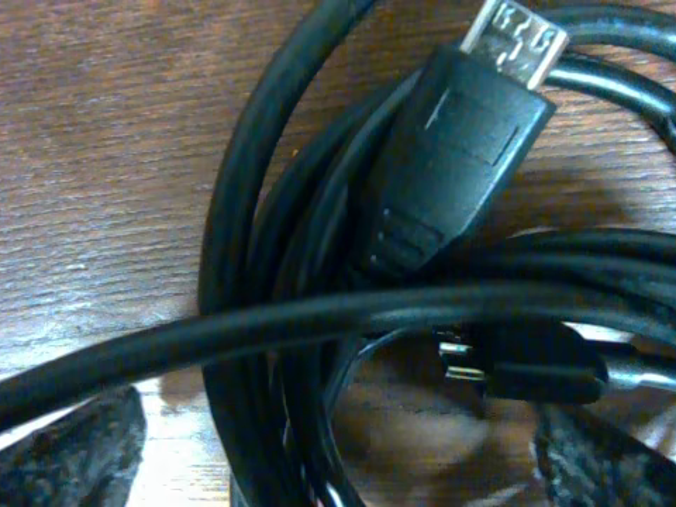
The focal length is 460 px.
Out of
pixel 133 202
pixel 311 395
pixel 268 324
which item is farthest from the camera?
pixel 133 202

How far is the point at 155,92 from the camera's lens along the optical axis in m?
0.090

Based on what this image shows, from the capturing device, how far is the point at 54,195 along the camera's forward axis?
9.7cm

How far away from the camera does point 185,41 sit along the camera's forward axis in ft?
0.286

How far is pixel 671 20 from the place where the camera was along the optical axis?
7.2 centimetres

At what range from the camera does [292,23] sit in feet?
0.277

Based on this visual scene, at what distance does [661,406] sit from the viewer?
94 mm

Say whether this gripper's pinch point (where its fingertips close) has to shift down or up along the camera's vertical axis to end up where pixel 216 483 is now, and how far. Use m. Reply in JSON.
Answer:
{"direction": "down", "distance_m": 0.023}

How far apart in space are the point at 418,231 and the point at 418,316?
0.015 m

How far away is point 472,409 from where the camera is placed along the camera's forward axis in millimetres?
100

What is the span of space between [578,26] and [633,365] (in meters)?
0.055

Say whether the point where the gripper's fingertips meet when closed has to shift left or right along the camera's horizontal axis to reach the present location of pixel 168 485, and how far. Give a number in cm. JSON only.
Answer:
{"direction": "left", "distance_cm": 4.3}

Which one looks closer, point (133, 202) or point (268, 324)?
point (268, 324)

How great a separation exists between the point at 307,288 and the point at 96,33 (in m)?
0.066

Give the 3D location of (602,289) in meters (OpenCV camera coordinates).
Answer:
(0.038, 0.005, 0.064)

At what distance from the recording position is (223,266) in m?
0.069

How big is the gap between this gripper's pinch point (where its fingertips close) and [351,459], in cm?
1.7

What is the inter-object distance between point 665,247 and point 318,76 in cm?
6.5

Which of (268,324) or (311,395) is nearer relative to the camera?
(268,324)

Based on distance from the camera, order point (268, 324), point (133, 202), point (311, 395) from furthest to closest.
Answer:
point (133, 202), point (311, 395), point (268, 324)

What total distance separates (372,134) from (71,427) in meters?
0.066

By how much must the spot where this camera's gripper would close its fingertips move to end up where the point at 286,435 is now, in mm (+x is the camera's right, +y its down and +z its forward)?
(-10, -3, -18)

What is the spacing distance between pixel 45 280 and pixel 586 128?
0.117 metres

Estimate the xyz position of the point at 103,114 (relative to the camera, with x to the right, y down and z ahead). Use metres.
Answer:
(-0.047, -0.028, 0.092)

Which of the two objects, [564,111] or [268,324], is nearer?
[268,324]

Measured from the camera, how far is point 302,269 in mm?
71

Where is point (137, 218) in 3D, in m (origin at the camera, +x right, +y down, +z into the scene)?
(-0.042, -0.007, 0.097)
